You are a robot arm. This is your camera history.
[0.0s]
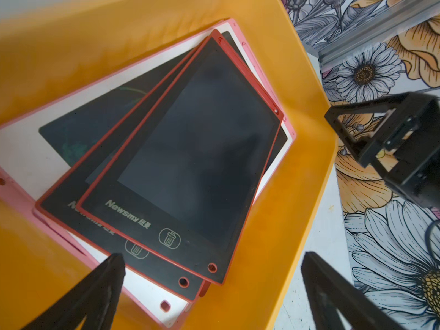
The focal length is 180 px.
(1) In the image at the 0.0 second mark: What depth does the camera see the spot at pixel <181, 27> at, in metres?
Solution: 0.193 meters
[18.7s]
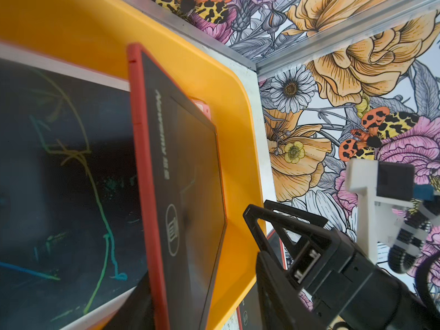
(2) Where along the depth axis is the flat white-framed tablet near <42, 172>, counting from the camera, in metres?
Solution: 0.123 meters
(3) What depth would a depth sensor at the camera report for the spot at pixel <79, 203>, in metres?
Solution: 0.137 meters
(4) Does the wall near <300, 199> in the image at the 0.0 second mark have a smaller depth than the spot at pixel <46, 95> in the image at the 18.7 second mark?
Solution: no
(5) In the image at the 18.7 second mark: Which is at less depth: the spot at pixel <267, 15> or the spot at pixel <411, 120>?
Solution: the spot at pixel <267, 15>
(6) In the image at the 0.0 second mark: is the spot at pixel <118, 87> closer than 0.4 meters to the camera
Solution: yes
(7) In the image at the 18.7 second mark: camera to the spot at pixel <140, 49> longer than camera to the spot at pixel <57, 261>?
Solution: no
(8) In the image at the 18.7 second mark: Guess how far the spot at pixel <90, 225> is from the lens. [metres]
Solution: 0.141 meters
